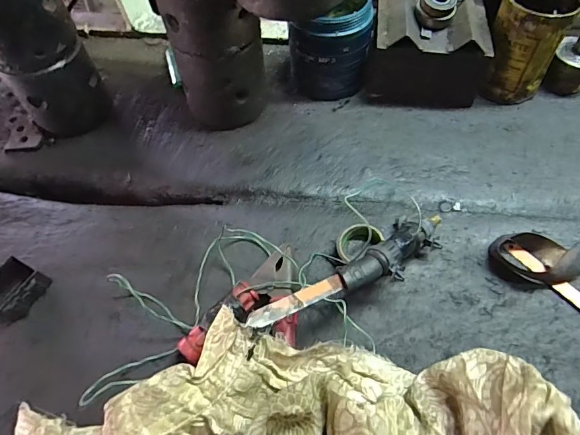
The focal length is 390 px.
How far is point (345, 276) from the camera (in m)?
0.290
